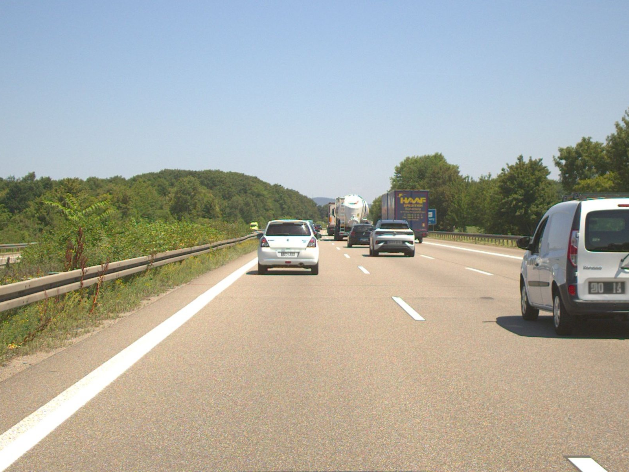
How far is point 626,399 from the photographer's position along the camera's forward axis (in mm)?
11655

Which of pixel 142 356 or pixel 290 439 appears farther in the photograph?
pixel 142 356

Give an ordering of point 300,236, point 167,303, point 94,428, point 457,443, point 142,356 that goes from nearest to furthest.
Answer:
point 457,443, point 94,428, point 142,356, point 167,303, point 300,236

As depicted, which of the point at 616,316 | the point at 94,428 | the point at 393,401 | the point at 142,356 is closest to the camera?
the point at 94,428

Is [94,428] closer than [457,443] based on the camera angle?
No

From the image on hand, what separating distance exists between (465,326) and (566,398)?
8055 millimetres

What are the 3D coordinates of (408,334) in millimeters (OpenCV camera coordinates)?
(1269, 1317, 18221)

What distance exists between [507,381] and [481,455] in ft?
13.4

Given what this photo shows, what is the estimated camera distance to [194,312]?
2207 cm

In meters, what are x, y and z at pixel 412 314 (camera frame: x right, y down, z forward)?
(1.61, 1.28, 21.94)

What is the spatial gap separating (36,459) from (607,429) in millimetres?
4150

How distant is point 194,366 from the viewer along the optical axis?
1401 cm

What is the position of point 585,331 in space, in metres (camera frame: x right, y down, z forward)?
(3.34, 1.17, 16.56)

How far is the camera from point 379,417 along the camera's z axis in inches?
414

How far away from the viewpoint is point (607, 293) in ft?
52.3

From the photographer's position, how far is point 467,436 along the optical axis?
31.3ft

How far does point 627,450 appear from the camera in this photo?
356 inches

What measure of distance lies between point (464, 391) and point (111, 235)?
15.3 meters

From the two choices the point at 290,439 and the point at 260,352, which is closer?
the point at 290,439

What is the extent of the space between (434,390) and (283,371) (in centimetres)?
200

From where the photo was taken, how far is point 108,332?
60.2 ft

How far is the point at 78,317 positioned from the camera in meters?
19.1

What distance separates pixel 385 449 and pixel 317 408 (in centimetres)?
195
